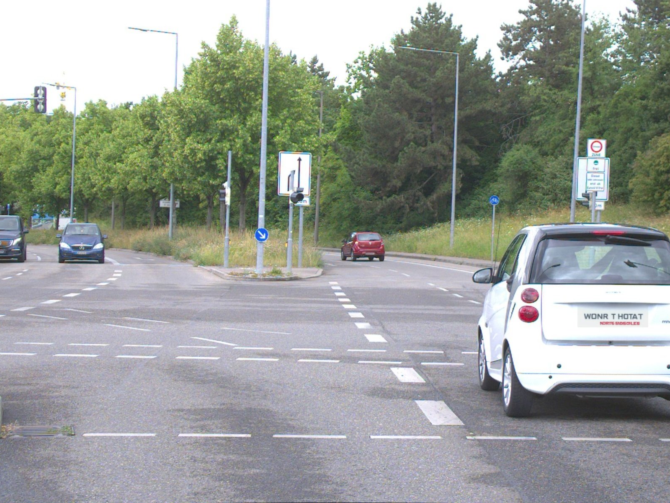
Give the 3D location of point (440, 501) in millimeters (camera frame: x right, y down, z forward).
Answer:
(585, 1378, 7967)

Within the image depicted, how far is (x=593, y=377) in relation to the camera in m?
10.7

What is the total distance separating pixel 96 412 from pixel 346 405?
215 cm

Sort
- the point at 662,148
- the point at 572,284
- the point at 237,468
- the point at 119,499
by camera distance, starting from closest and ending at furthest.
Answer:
the point at 119,499 < the point at 237,468 < the point at 572,284 < the point at 662,148

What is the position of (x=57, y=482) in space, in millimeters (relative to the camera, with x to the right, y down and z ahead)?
(-1641, 1355, 8488)

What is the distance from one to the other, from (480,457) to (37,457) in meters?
2.92

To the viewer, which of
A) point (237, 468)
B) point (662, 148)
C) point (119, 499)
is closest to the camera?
point (119, 499)

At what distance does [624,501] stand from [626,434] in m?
2.64

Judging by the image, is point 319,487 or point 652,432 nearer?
point 319,487

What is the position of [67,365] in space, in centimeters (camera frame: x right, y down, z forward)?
(-283, 120, 1517)

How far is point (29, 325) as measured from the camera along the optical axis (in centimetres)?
2166

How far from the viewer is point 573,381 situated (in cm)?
1071

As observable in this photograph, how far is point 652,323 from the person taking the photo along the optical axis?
35.3 feet

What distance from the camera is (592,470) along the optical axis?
913 cm

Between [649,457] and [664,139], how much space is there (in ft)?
231

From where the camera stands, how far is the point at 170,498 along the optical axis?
8.01m

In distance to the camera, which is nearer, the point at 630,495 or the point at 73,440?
the point at 630,495

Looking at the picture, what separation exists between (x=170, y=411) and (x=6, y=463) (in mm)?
2660

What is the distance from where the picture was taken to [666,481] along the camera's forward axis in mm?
8707

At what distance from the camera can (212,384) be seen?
537 inches

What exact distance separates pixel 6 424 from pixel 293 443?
2127 mm

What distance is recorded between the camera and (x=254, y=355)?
1684cm

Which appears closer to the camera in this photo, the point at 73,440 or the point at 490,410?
the point at 73,440
